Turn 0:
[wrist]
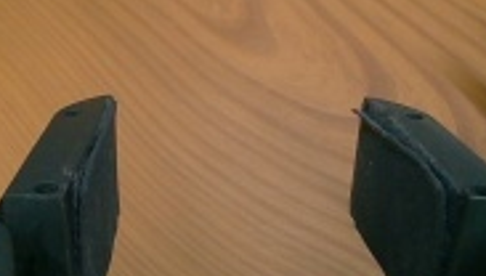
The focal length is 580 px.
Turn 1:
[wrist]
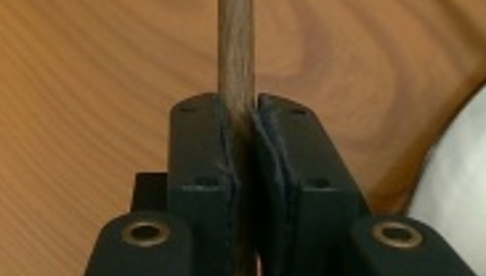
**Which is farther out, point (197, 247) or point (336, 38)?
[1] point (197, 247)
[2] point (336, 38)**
2

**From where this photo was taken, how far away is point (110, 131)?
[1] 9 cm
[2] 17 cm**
2

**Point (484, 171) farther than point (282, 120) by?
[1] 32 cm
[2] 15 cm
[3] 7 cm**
3

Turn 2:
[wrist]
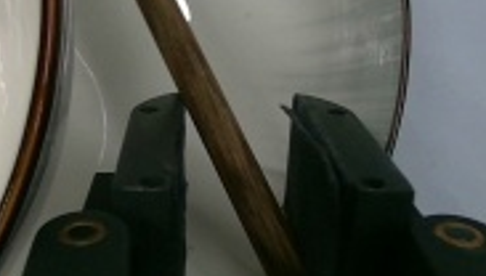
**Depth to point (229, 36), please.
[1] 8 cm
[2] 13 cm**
2

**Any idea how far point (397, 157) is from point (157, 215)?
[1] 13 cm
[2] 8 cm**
2

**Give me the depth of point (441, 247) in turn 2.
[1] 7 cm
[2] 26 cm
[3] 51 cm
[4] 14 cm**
1

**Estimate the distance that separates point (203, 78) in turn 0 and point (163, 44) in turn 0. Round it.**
2 cm

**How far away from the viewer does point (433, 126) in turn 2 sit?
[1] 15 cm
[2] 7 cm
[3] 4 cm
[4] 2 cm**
1

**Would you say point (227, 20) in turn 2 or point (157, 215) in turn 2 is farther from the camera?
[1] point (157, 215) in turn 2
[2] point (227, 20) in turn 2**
2

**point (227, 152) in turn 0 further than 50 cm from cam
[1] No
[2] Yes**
1

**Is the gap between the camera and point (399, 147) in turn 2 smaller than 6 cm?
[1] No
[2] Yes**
1

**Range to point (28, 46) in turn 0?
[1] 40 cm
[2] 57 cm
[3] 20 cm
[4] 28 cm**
3

